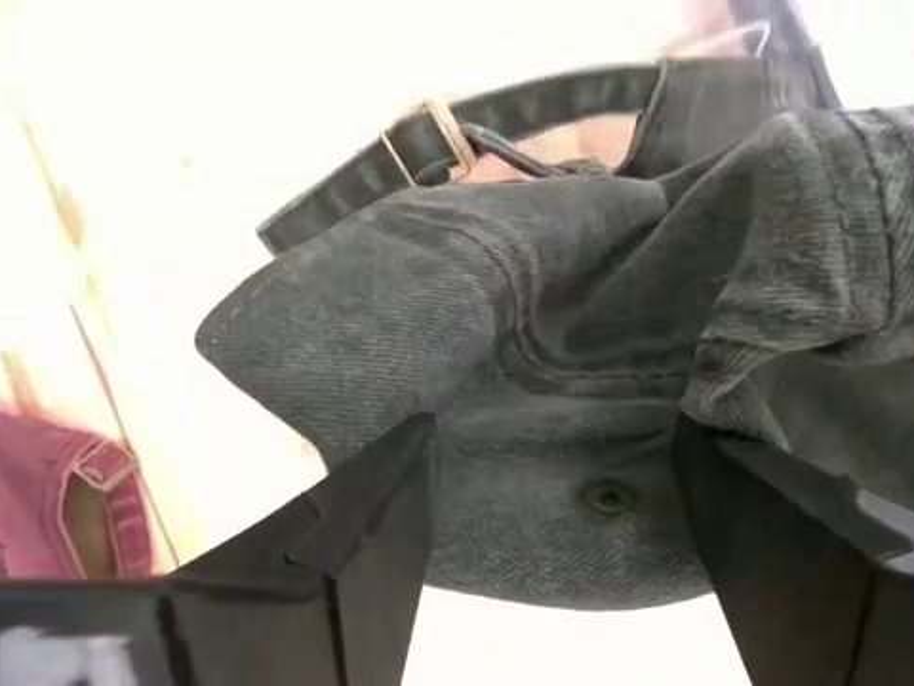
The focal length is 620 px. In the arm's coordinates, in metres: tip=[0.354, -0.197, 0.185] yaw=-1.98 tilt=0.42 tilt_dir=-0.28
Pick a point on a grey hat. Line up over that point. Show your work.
Grey hat: at (667, 363)
Where the gripper would land: (569, 439)
Error right in the picture ≈ 0.019 m
Error up in the picture ≈ 0.015 m
Picture right, in the arm's axes = (cos(yaw), sin(yaw)) = (cos(-1.98), sin(-1.98)) = (-0.398, -0.917)
Picture up, in the arm's axes = (-sin(yaw), cos(yaw)) = (0.917, -0.398)
Move = error right × picture right + error up × picture up = 0.019 × (-0.398, -0.917) + 0.015 × (0.917, -0.398) = (0.006, -0.023) m
Goal = tip + move = (0.354, -0.197) + (0.006, -0.023) = (0.360, -0.220) m
Length of the move = √(0.006² + (-0.023)²) = 0.024 m
Lined up before the move (within 0.02 m)? 0.024 ≥ 0.02, so no
